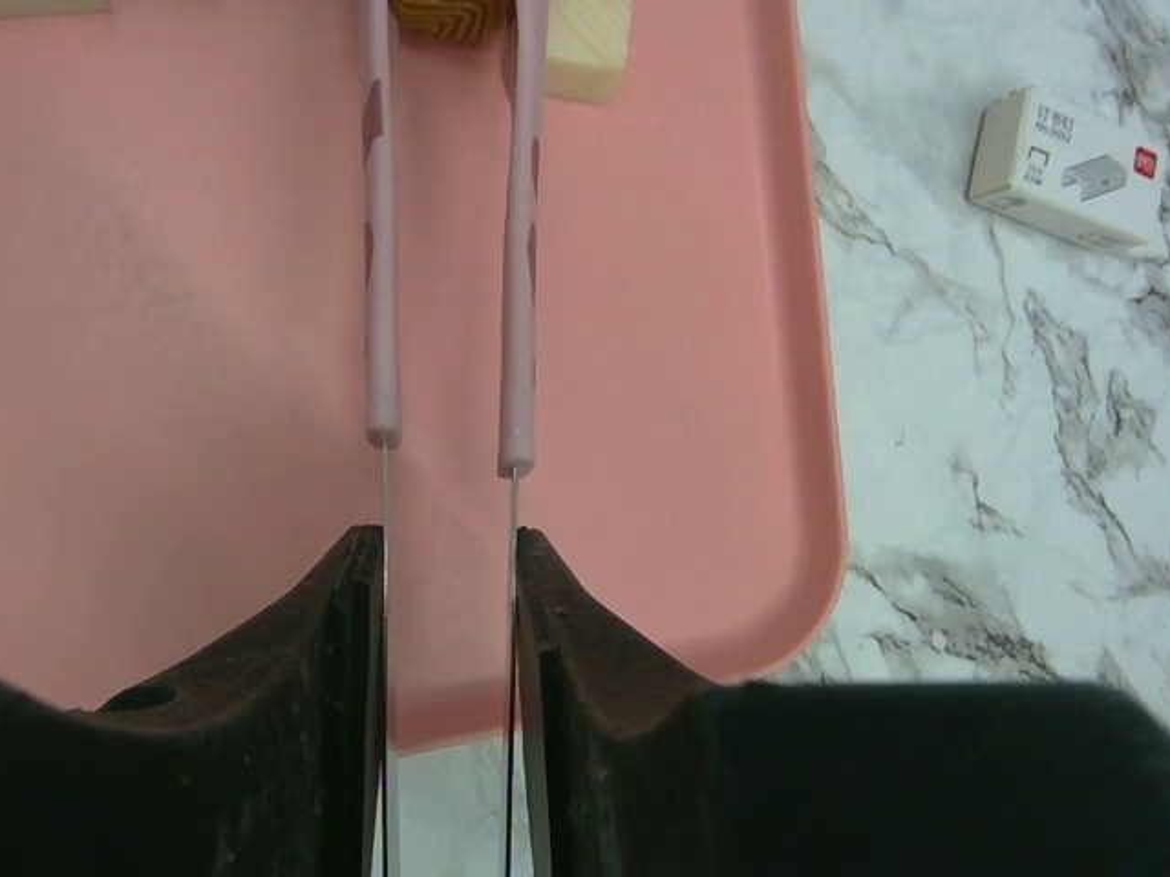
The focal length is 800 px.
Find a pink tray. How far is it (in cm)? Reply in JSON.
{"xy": [95, 165], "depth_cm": 17.3}
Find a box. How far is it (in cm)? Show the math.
Pixel: (1064, 174)
Opposite edges: (980, 136), (1158, 207)
Size in the image = √((1158 − 980)² + (207 − 136)²) = 192 px
Actual size ≈ 5.8 cm
Distance from the camera = focal length × actual size ÷ size in the image = 800 × 5.8 ÷ 192 = 24.2 cm
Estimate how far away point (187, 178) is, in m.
0.178
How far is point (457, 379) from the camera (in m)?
0.193
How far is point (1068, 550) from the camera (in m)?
0.246
